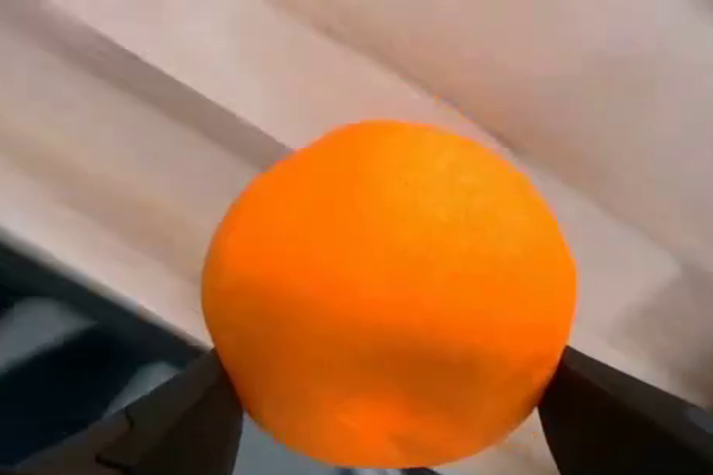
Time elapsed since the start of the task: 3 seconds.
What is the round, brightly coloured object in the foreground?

An orange

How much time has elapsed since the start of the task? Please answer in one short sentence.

The elapsed time is 3 seconds.

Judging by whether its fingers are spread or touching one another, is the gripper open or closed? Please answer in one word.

Open

State the gripper-frame displacement from the fingertips to the orange at pixel (389,293). Reply in plain English.

Roughly 0.3 centimeters left, 2.4 centimeters up and 2.0 centimeters back.

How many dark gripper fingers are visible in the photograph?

Two fingers

